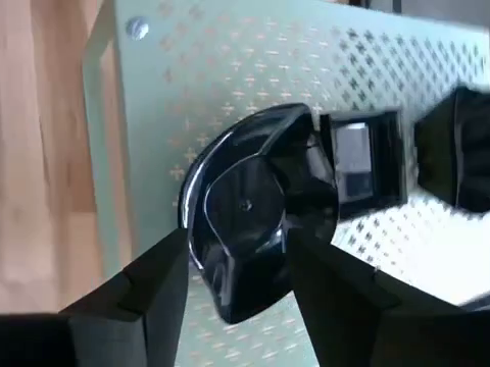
> What lateral and vertical jog brings the TCP onto the line toward the small square plate at pixel column 358, row 162?
A) left: 7.7 cm and up: 0.1 cm
B) right: 7.7 cm and up: 0.1 cm
B)
> The deeper plate at pixel column 481, row 148 sideways from the fingers: how far?
A) left: 18.7 cm
B) right: 18.7 cm
B)
